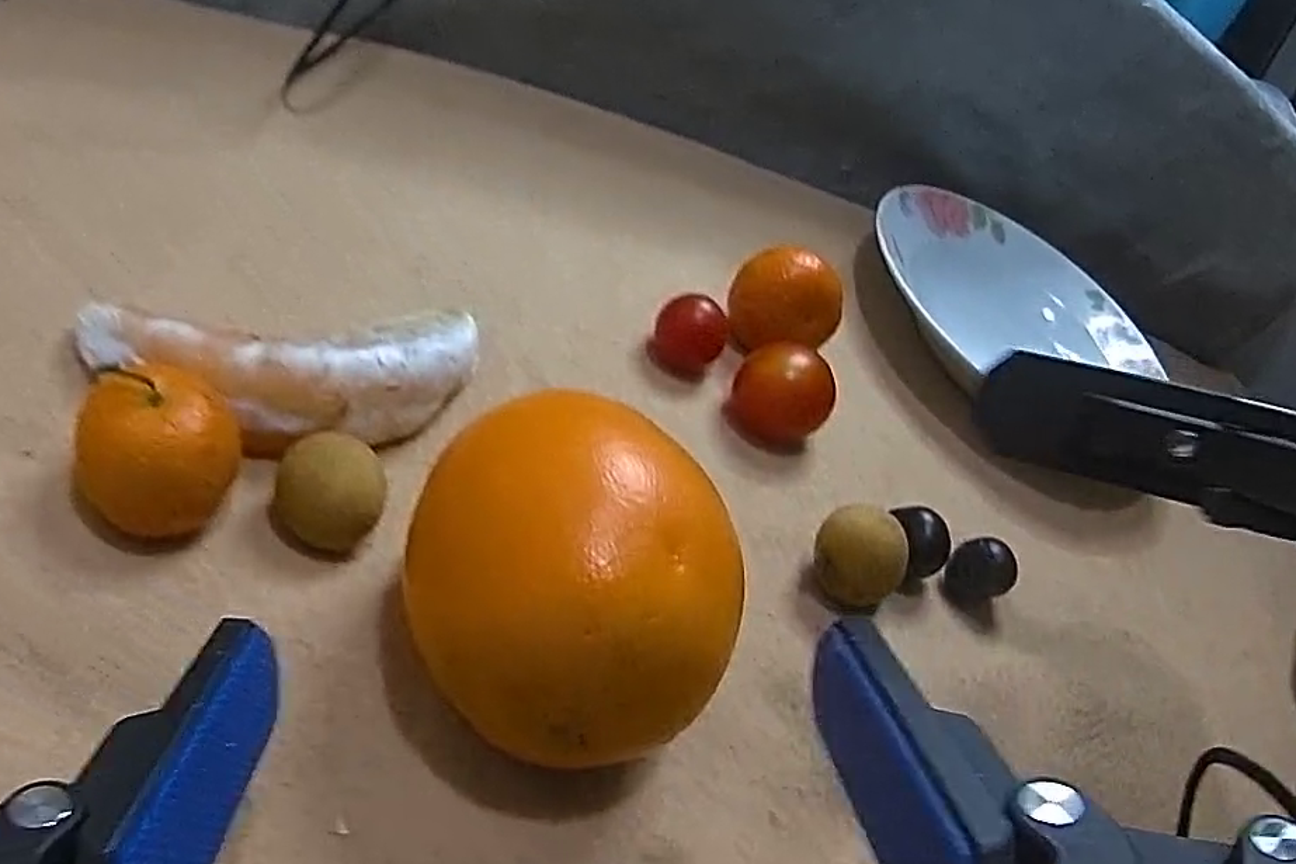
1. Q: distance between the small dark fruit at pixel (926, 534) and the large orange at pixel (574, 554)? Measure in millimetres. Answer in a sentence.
I'd say 144mm.
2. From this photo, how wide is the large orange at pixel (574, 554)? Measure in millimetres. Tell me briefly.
Around 65mm, I'd say.
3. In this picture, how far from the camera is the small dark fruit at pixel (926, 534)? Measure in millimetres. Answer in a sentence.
The depth is 232mm.
